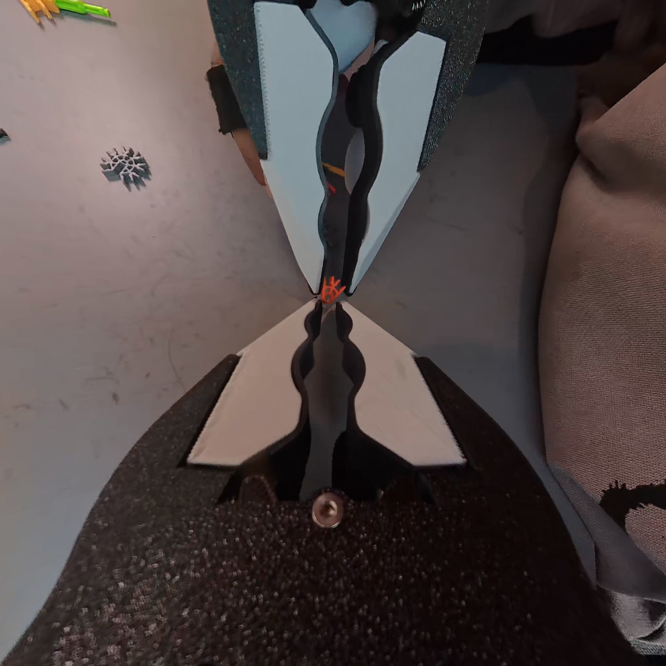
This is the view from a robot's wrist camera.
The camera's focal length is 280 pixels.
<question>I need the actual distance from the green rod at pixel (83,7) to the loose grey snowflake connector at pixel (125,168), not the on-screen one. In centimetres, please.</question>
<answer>12</answer>
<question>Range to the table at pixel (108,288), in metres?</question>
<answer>0.14</answer>
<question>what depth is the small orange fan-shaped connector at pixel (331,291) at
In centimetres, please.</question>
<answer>15</answer>
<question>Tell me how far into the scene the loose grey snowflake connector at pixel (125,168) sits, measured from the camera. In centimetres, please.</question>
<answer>16</answer>
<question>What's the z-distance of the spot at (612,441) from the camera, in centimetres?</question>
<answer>13</answer>
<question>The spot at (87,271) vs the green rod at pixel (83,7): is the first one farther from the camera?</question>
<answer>No</answer>
